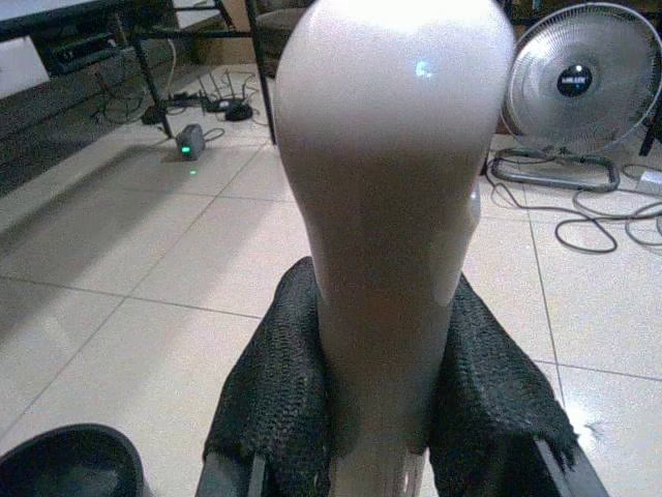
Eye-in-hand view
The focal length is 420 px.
does the camera sit more than 210 cm from the spot at (645, 49)
True or false? -> false
The spot at (635, 435) from the spot at (386, 392), distance? -> around 88.9 cm
Which of these two is further from the camera: the spot at (386, 392), the spot at (614, 90)? -> the spot at (614, 90)
How much distance separates the camera from the spot at (20, 328)? -> around 103.6 cm
From this vantage point, how far off is the spot at (103, 355)? -> around 94.6 cm
